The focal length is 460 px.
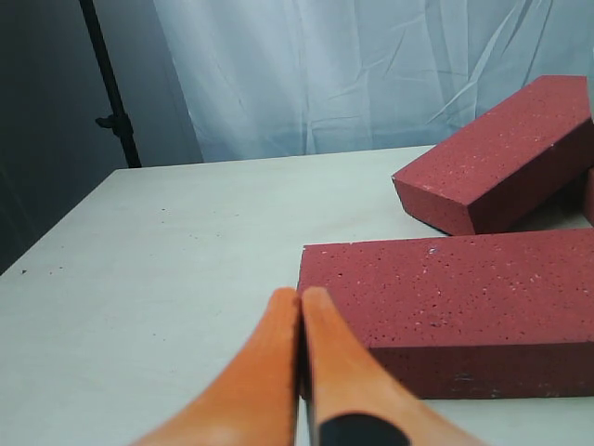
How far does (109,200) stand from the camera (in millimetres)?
670

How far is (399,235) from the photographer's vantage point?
489mm

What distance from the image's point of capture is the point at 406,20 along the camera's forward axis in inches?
25.45

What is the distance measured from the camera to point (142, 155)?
82.5 centimetres

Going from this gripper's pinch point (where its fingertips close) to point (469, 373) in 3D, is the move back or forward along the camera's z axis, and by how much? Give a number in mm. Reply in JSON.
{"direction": "forward", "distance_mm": 183}

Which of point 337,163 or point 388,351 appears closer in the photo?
point 388,351

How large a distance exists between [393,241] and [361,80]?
0.372m

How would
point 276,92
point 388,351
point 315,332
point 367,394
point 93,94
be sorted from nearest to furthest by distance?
1. point 367,394
2. point 315,332
3. point 388,351
4. point 276,92
5. point 93,94

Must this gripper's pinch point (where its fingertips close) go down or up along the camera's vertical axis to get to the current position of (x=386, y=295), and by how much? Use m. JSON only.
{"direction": "down", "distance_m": 0.036}

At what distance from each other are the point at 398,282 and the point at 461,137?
0.233m

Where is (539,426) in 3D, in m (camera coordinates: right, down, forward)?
(0.154, 0.141, 0.292)

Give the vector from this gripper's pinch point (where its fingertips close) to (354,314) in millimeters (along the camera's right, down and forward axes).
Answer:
(40, 48, 205)

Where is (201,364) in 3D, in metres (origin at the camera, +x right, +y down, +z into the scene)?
(-0.076, 0.131, 0.372)

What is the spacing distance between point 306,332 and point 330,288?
26.3cm

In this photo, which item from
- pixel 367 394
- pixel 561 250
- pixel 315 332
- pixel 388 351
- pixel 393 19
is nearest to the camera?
pixel 367 394

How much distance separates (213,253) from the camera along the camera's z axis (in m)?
0.509

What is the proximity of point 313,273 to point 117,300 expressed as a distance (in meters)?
0.215

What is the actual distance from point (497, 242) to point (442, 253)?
0.045 metres

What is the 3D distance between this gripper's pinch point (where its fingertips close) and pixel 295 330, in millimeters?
27

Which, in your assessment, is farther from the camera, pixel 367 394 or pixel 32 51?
pixel 32 51

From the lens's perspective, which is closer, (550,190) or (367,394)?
(367,394)

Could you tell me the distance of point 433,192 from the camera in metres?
0.446

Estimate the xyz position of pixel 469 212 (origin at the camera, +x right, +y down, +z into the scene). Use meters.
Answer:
(0.155, 0.009, 0.411)

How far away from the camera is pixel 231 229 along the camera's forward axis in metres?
0.550

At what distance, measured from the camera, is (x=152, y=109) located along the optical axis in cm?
78.0

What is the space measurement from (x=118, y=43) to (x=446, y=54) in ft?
1.663

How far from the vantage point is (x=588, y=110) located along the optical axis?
1.456 feet
